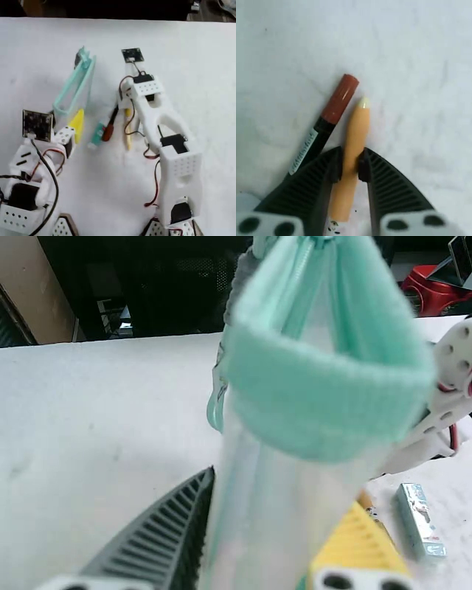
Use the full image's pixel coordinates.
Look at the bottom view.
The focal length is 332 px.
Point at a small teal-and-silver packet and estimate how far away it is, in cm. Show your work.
Position in the image: (420, 521)
Edges: (403, 483), (432, 556)
Apparent span = √((432 - 403)² + (556 - 483)²) = 79 px
Actual span ≈ 5.7 cm
Distance = focal length × actual span / apparent span = 332 × 5.7 / 79 = 24.0 cm
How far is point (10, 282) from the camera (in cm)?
87.3
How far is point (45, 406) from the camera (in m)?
0.345
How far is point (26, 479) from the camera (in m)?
0.280
